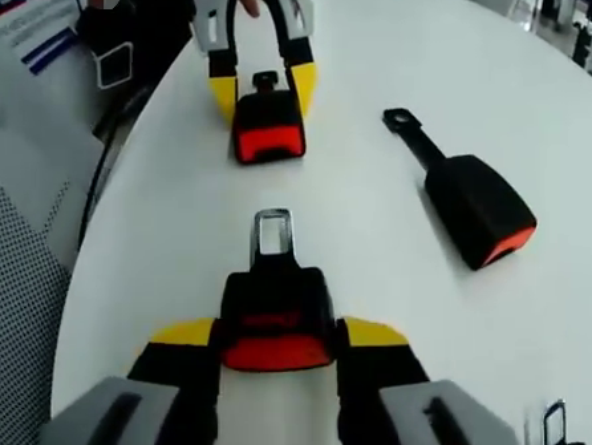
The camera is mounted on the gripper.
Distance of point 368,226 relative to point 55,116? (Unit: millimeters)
271
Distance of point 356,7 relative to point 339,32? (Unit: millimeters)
250
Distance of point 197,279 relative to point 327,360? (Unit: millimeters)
85
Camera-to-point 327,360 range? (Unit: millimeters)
110
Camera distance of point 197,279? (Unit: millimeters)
151
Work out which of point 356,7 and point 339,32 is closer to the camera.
point 339,32
